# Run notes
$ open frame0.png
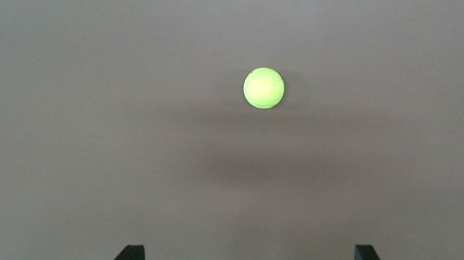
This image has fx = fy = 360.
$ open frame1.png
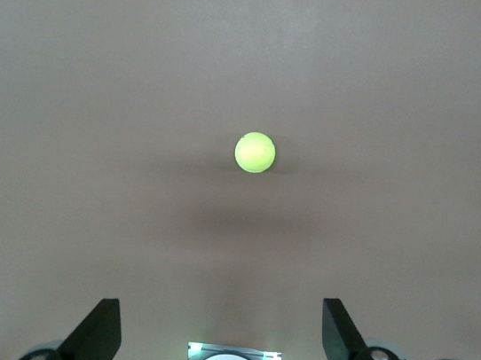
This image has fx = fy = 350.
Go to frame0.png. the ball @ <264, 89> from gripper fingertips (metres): 0.406
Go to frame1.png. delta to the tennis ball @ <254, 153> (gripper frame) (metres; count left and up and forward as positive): -0.027, 0.061, 0.386
